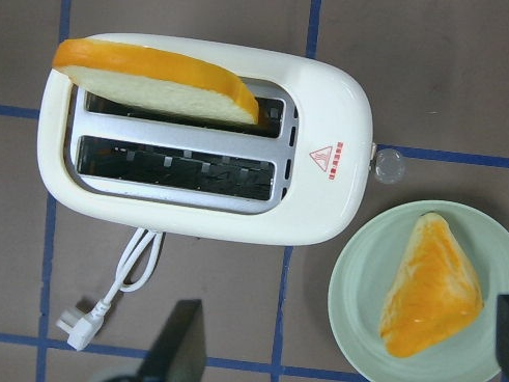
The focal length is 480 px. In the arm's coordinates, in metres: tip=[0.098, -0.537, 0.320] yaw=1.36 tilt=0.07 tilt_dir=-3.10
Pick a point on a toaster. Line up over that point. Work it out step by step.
Toaster: pixel (282, 180)
Where the gripper would land: (335, 216)
Offset right in the picture ≈ -0.034 m
Offset up in the picture ≈ 0.024 m
Picture right, in the arm's axes = (cos(yaw), sin(yaw)) = (cos(1.36), sin(1.36)) = (0.209, 0.978)
Picture up, in the arm's axes = (-sin(yaw), cos(yaw)) = (-0.978, 0.209)
Move = offset right × picture right + offset up × picture up = -0.034 × (0.209, 0.978) + 0.024 × (-0.978, 0.209) = (-0.031, -0.028) m
New position = tip + move = (0.098, -0.537) + (-0.031, -0.028) = (0.067, -0.565) m
Distance to move = √((-0.031)² + (-0.028)²) = 0.042 m
Already lined up (within 0.02 m)? 0.042 ≥ 0.02, so no
